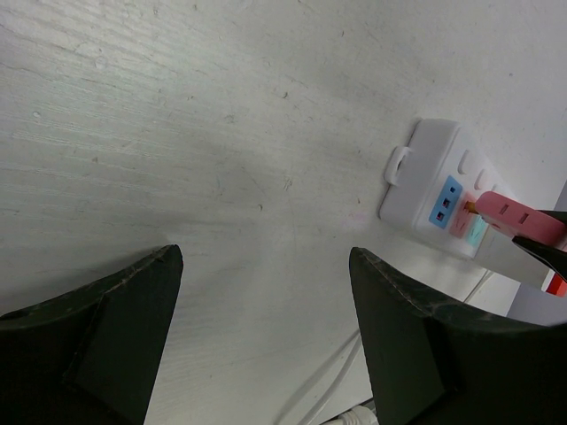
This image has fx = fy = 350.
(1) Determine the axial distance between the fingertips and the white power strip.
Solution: roughly 8.3 centimeters
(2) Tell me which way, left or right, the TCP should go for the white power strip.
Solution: right
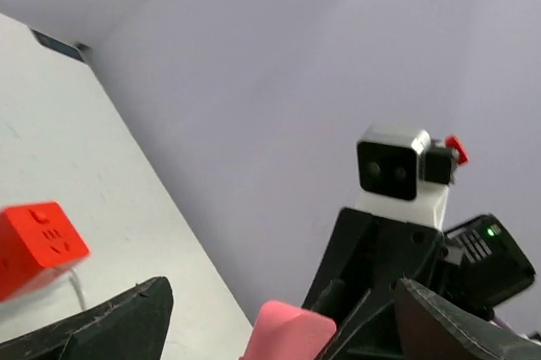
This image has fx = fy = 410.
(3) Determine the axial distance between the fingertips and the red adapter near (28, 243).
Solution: roughly 12.0 centimeters
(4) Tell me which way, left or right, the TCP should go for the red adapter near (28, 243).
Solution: left
